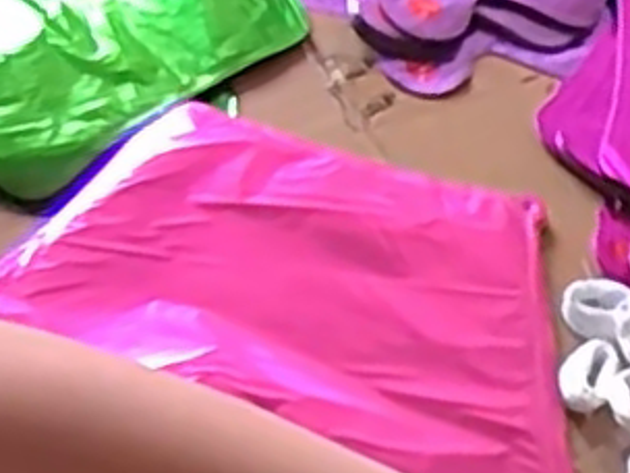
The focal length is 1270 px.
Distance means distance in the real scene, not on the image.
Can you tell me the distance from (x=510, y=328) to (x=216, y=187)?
13.5 cm

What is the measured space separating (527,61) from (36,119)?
233 mm

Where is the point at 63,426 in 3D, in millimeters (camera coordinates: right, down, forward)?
(-71, 54, 359)

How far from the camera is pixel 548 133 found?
577 mm

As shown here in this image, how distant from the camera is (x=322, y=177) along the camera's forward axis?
1.799 feet

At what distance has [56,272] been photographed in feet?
1.650

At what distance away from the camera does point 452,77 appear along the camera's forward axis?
0.595 m

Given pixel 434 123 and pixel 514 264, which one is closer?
pixel 514 264

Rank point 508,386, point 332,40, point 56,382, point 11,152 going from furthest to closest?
point 332,40
point 11,152
point 508,386
point 56,382

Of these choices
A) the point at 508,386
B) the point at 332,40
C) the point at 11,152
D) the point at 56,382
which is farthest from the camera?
the point at 332,40

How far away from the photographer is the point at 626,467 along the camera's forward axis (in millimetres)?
482

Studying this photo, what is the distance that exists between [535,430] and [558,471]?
1.7 centimetres

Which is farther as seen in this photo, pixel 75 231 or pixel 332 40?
pixel 332 40

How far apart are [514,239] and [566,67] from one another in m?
0.118

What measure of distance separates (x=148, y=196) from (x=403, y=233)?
0.353 ft

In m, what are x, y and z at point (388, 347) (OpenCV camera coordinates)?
(0.028, 0.043, 0.497)

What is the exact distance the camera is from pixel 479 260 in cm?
52.5

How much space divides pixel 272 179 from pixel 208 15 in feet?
0.333

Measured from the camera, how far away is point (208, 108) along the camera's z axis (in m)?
0.567

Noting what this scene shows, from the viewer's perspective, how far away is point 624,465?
1.584ft

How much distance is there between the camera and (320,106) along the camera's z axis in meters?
0.577

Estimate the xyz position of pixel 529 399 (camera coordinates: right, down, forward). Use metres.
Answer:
(0.081, 0.062, 0.490)
